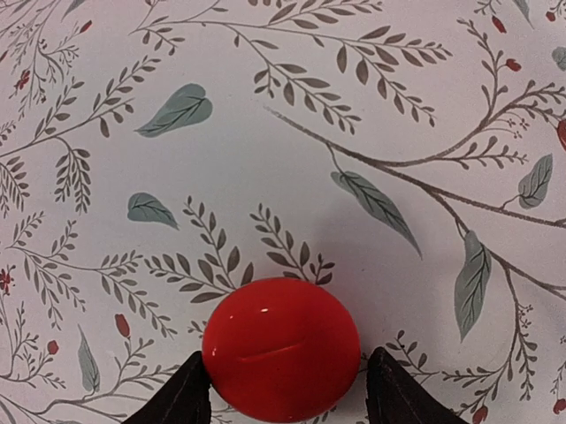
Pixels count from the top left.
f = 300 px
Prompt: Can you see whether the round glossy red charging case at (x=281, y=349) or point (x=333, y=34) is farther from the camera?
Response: Point (x=333, y=34).

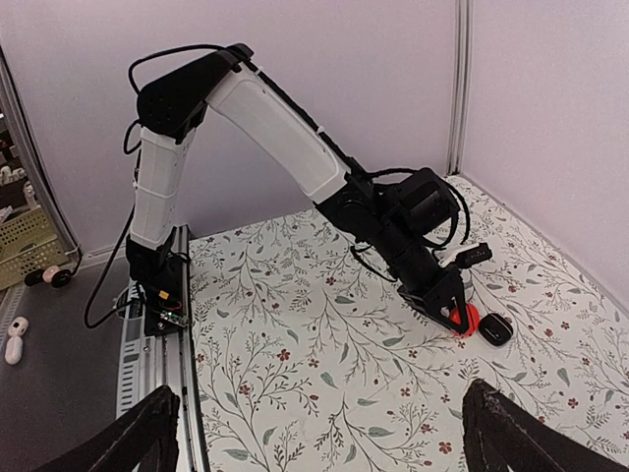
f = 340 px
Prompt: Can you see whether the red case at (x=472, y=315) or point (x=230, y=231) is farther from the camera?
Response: Point (x=230, y=231).

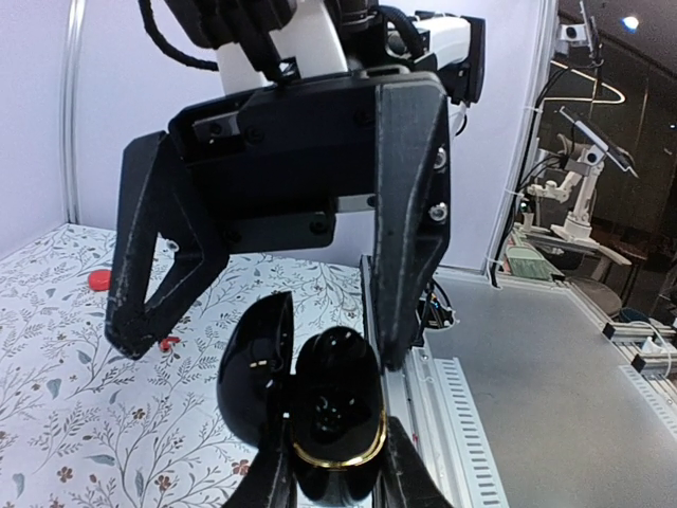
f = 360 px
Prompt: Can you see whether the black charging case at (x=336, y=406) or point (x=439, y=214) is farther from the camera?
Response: Point (x=439, y=214).

